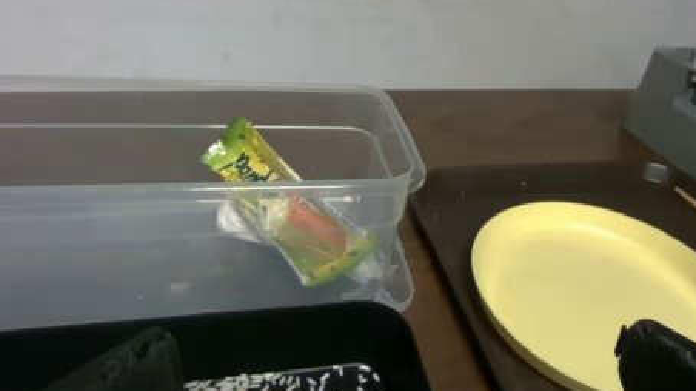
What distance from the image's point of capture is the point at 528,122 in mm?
581

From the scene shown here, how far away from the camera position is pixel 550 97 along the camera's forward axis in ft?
2.138

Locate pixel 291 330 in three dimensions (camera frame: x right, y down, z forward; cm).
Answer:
(-2.9, 7.1, 27.1)

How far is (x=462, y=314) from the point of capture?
32.2cm

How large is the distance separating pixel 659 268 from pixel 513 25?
1.226ft

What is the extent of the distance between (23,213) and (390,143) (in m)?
0.195

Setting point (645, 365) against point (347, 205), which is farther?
point (347, 205)

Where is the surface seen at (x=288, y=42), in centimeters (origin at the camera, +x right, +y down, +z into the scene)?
(-6.6, -17.5, 57.2)

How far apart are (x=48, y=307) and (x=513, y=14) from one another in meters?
0.565

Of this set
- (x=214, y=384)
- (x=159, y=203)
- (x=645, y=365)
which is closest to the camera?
(x=645, y=365)

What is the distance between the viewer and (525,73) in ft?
2.146

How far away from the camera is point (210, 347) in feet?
0.878

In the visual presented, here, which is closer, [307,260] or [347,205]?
[347,205]

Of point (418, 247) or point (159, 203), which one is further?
point (418, 247)

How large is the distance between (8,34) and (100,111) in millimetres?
259

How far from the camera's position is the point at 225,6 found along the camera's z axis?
539 millimetres

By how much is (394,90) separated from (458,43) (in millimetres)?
98

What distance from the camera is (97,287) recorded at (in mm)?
288

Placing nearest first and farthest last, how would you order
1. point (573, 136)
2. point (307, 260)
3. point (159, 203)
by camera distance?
point (159, 203) → point (307, 260) → point (573, 136)

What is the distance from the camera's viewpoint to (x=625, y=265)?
1.199ft

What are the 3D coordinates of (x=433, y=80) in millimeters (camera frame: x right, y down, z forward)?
(111, -148, 634)

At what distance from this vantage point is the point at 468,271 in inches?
13.93

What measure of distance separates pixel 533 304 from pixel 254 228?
0.621ft
